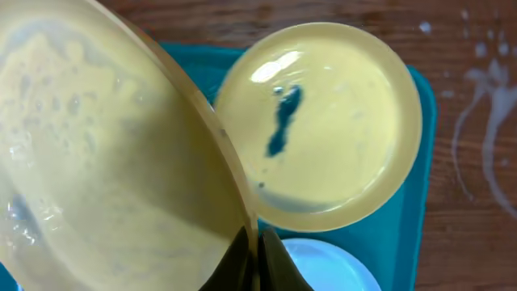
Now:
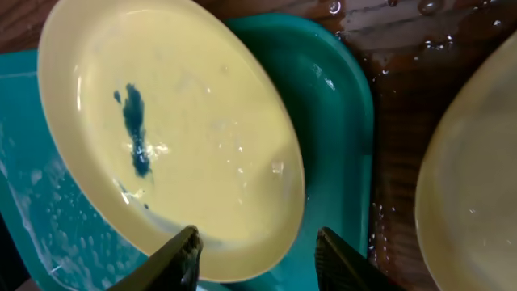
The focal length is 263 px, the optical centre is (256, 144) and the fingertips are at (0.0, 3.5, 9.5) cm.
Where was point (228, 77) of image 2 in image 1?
[371, 89]
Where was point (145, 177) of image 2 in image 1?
[275, 156]
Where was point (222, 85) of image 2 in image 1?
[366, 93]
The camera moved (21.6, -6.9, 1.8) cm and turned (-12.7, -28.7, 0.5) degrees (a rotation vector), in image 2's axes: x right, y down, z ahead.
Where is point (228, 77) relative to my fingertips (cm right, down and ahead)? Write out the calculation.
In image 1: (371, 89)
Lens distortion: small
Without the rotation = (371, 89) rotated by (12.7, 28.7, -0.5) degrees = (626, -30)
Shift in x = 626 - 228 = 398 px
Pixels from centre = 626 - 256 = 370 px
Depth = (focal length * move right - pixels from centre * move ahead) / shift = (263 * 21.6 - 370 * 1.8) / 398 = (5680.8 - 666) / 398 = 5014.8 / 398 = 12.6 cm
Right of the camera = (x - centre x) * depth / focal length = (228 - 256) * 12.6 / 263 = -1.3 cm
Down from the camera = (y - centre y) * depth / focal length = (77 - 144) * 12.6 / 263 = -3.2 cm
From the fingertips = (right, down, depth) - fingertips = (-1.3, -3.2, 12.6) - (0.0, 3.5, 9.5) = (-1.3, -6.7, 3.1) cm
Between the fingers? no
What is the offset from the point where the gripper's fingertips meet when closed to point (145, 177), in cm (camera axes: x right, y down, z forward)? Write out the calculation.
In image 1: (275, 156)
Lens distortion: small
Without the rotation = (275, 156) rotated by (12.7, 28.7, -0.5) degrees = (428, 92)
Shift in x = 428 - 145 = 283 px
Pixels from centre = 428 - 256 = 172 px
Depth = (focal length * move right - pixels from centre * move ahead) / shift = (263 * 21.6 - 172 * 1.8) / 283 = (5680.8 - 309.6) / 283 = 5371.2 / 283 = 19.0 cm
Right of the camera = (x - centre x) * depth / focal length = (145 - 256) * 19.0 / 263 = -8.0 cm
Down from the camera = (y - centre y) * depth / focal length = (177 - 144) * 19.0 / 263 = 2.4 cm
From the fingertips = (right, down, depth) - fingertips = (-8.0, 2.4, 19.0) - (0.0, 3.5, 9.5) = (-8.0, -1.1, 9.5) cm
Between the fingers? no
